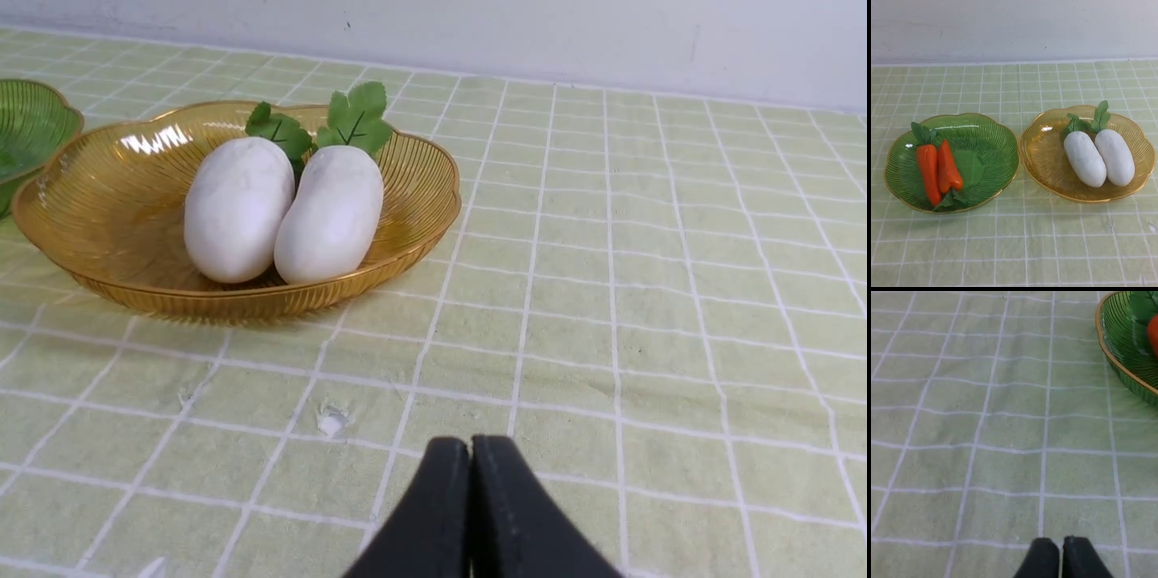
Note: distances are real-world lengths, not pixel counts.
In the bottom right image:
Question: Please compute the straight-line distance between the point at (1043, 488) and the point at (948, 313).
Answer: 25.3cm

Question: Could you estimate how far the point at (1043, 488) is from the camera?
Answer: 29.4cm

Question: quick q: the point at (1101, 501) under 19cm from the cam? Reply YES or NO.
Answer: NO

